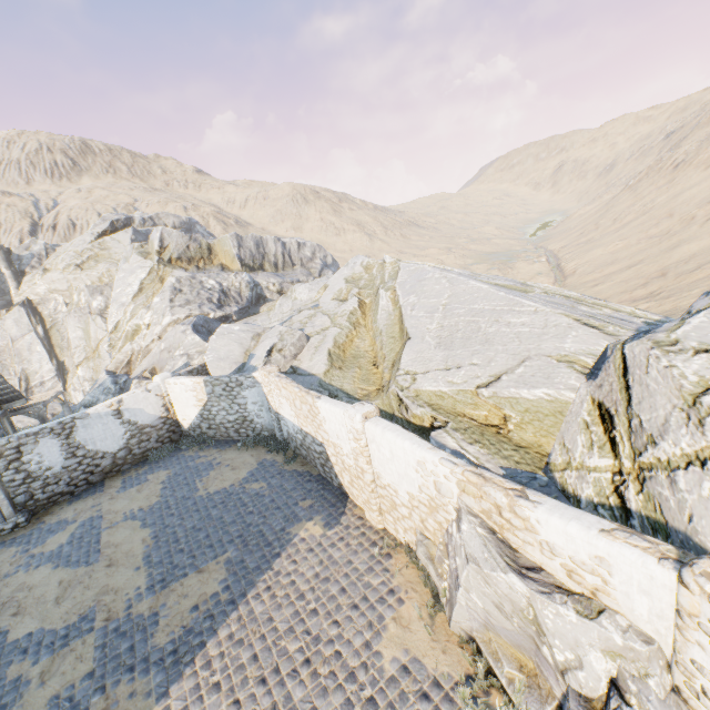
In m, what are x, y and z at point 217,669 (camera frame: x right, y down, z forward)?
(-2.55, 5.85, 6.60)

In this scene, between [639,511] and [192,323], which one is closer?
[639,511]

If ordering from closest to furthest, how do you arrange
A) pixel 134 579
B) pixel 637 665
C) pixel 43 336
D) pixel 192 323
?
pixel 637 665 < pixel 134 579 < pixel 192 323 < pixel 43 336

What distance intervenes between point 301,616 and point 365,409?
174 inches

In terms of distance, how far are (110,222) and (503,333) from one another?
1896 inches

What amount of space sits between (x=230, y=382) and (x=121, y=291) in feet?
81.0

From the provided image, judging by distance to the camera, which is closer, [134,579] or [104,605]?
[104,605]

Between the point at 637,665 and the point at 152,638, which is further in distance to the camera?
the point at 152,638

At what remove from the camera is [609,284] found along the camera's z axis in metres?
37.6

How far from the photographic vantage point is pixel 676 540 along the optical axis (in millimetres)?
4621

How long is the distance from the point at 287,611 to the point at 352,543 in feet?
6.81

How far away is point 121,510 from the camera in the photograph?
12.2 meters

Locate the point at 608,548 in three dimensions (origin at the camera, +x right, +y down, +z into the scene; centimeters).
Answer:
(300, 229, 420)

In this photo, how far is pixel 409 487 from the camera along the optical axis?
7520 millimetres

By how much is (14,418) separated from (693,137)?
10567cm

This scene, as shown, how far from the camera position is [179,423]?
1658cm

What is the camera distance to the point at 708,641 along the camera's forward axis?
3.44 metres

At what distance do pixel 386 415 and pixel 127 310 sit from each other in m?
29.9

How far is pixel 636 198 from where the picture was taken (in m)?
57.1

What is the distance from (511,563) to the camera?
5.27 m

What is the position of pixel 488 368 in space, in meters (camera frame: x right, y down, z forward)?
(3.58, 0.37, 9.50)

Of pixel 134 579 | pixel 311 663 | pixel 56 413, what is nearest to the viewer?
pixel 311 663

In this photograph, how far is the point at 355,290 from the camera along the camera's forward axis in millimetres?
20547
